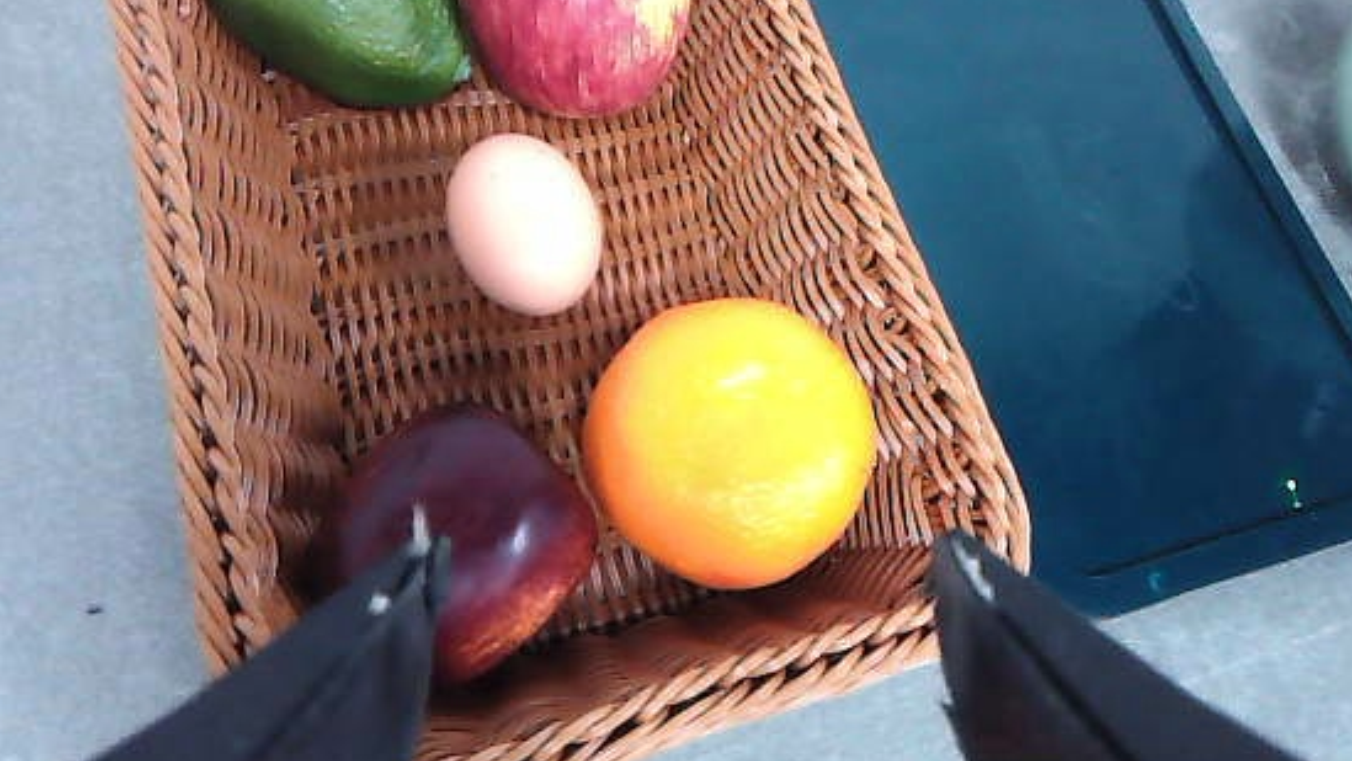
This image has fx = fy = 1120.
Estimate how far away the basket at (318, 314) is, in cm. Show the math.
Actual size ≈ 19.9 cm
Opposite edges: (167, 369), (858, 129)
Size in the image = √((858 - 167)² + (369 - 129)²) = 731 px
Distance from the camera = focal length · actual size / size in the image = 1120 · 19.9 / 731 = 30.5 cm
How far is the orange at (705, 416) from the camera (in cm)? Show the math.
Actual size ≈ 7.3 cm
Opposite edges: (631, 342), (831, 542)
Size in the image = √((831 - 631)² + (542 - 342)²) = 283 px
Distance from the camera = focal length · actual size / size in the image = 1120 · 7.3 / 283 = 28.9 cm
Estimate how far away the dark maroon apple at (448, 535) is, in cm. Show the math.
Actual size ≈ 5.8 cm
Opposite edges: (358, 460), (545, 616)
Size in the image = √((545 - 358)² + (616 - 460)²) = 244 px
Distance from the camera = focal length · actual size / size in the image = 1120 · 5.8 / 244 = 26.6 cm
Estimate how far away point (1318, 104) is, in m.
0.461
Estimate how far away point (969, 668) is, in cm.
11.1
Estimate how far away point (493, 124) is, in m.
0.376
